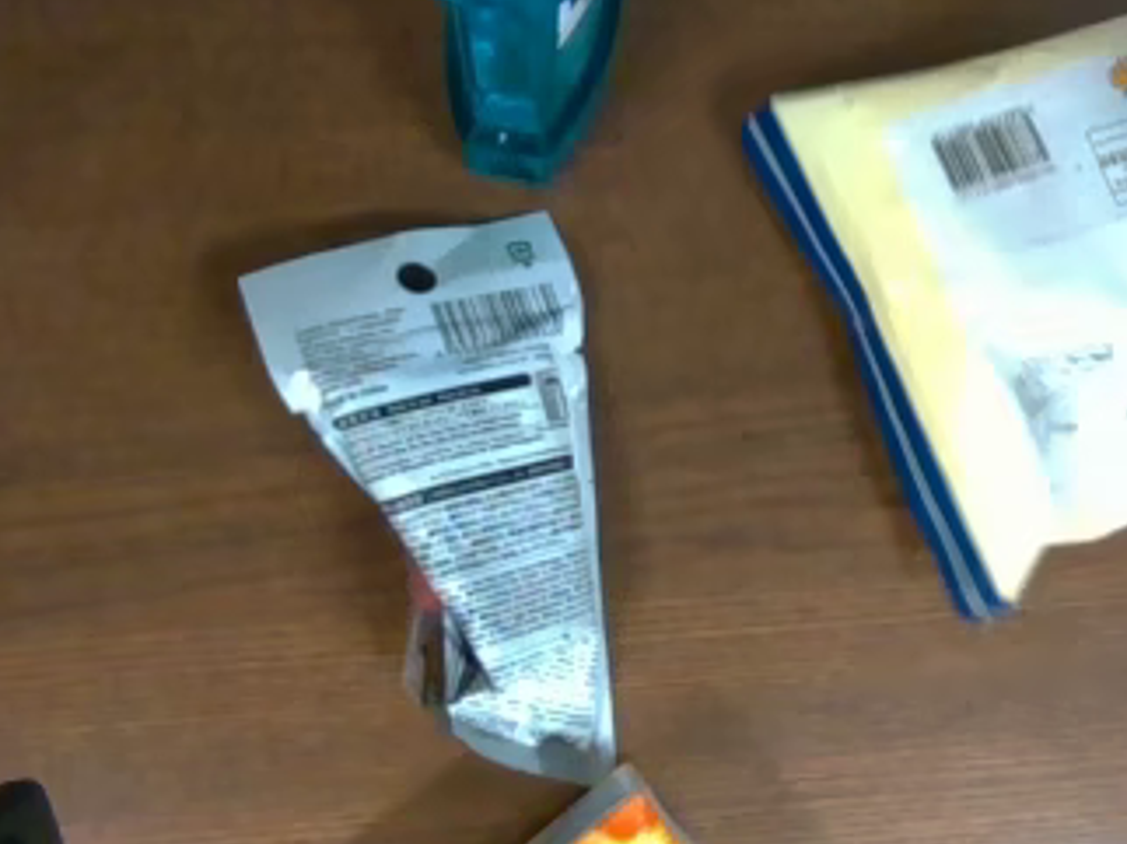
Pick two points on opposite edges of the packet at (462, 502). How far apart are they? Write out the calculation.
Physical span ≈ 13.3 cm
Edges: (396, 234), (529, 768)
Span in the image = √((529 − 396)² + (768 − 234)²) = 550 px
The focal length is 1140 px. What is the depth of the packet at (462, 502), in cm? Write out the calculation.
Depth = focal length × physical span ÷ span in the image = 1140 × 13.3 ÷ 550 = 27.6 cm
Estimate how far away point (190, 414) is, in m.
0.282
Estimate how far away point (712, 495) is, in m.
0.293
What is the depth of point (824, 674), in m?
0.292
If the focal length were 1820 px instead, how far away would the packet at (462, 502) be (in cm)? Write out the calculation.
Depth = focal length × physical span ÷ span in the image = 1820 × 13.3 ÷ 550 = 44.0 cm
